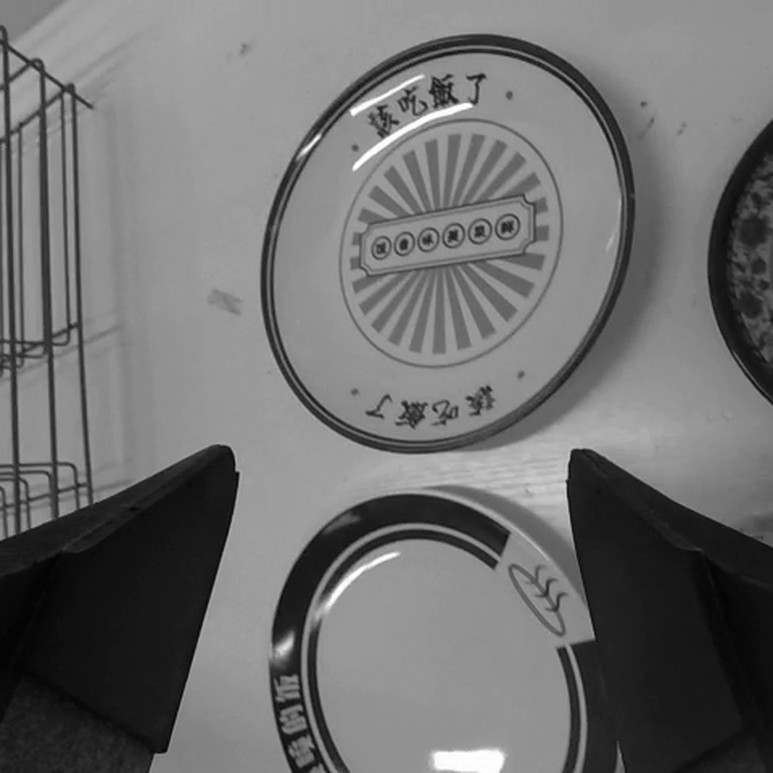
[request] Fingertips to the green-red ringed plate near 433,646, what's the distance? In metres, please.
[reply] 0.179 m
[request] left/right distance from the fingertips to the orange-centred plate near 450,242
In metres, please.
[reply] Right by 0.018 m
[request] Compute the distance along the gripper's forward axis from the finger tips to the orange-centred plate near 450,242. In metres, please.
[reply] 0.173 m
